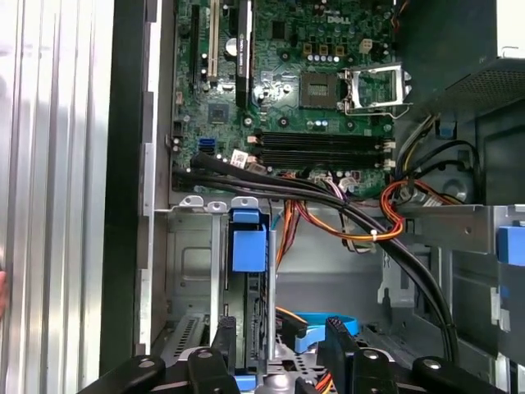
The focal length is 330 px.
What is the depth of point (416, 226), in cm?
31.7
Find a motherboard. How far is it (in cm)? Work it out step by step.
Pixel: (265, 88)
Opposite edges: (175, 91), (391, 98)
Apparent size = √((391 - 175)² + (98 - 91)²) = 216 px
Real size ≈ 24.0 cm
Depth = focal length · real size / apparent size = 330 · 24.0 / 216 = 36.7 cm
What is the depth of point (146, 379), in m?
0.10
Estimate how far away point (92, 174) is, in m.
0.36
